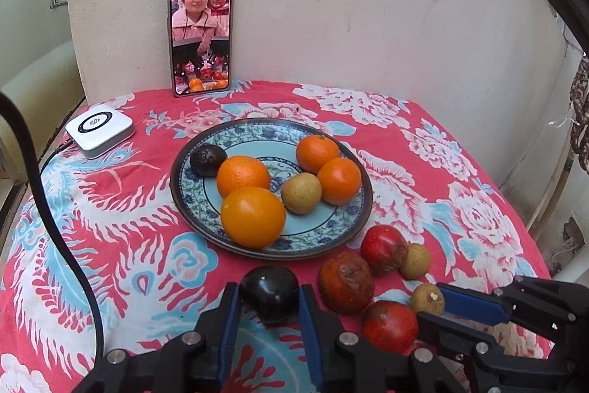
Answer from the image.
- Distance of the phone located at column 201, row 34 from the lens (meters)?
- It's roughly 0.224 m from the lens.
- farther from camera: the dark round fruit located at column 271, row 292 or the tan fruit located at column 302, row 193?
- The tan fruit sits farther back.
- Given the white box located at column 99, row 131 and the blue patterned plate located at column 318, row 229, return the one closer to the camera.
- The blue patterned plate.
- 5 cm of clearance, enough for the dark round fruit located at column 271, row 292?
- yes
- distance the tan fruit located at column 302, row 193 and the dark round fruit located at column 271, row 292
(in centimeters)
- About 6.8 cm apart.
